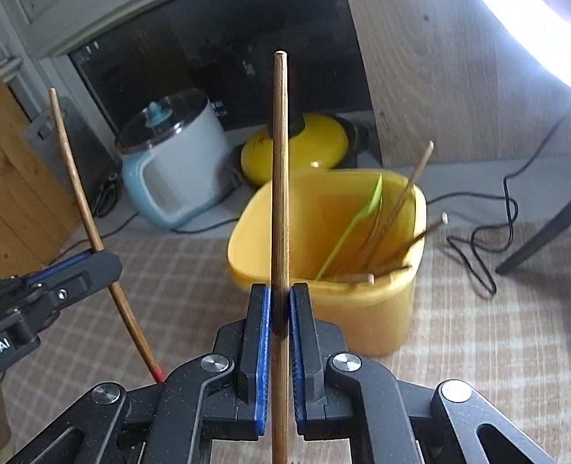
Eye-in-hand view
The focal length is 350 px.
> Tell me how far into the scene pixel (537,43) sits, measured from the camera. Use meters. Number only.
0.150
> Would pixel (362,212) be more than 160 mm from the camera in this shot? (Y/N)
Y.
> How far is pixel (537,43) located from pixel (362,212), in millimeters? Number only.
191
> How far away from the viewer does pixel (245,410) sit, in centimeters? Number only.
7.4
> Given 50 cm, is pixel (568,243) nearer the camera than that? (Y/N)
Y.
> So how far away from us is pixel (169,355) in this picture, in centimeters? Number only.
39.1
